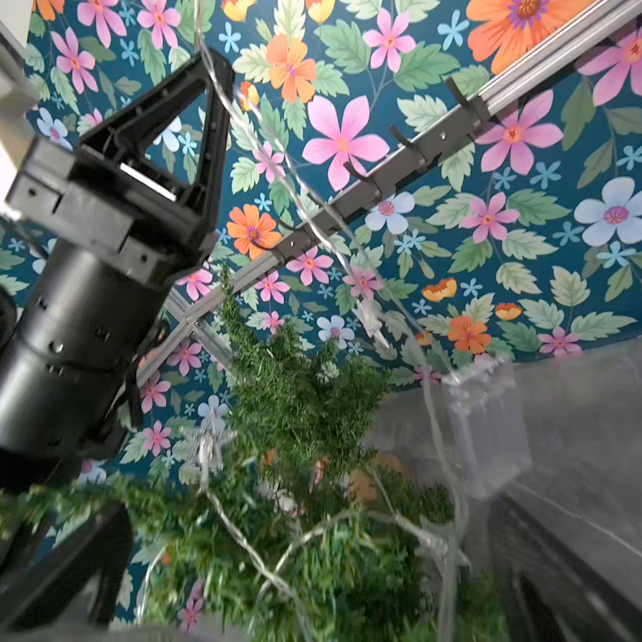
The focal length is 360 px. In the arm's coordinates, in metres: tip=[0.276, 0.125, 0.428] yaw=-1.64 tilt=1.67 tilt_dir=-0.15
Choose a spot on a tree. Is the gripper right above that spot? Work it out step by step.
Tree: at (325, 556)
Where the gripper would land: below the picture
Gap right in the picture ≈ -0.052 m
Gap up in the picture ≈ 0.068 m
Picture right, in the arm's axes = (cos(yaw), sin(yaw)) = (cos(-1.64), sin(-1.64)) = (-0.069, -0.998)
Picture up, in the arm's axes = (-sin(yaw), cos(yaw)) = (0.998, -0.069)
Move = gap right · picture right + gap up · picture up = -0.052 · (-0.069, -0.998) + 0.068 · (0.998, -0.069) = (0.071, 0.047) m
Target = tip + move = (0.276, 0.125) + (0.071, 0.047) = (0.347, 0.172) m
Distance to move = √(0.071² + 0.047²) = 0.085 m
Lined up (within 0.02 m)? 0.085 ≥ 0.02, so no
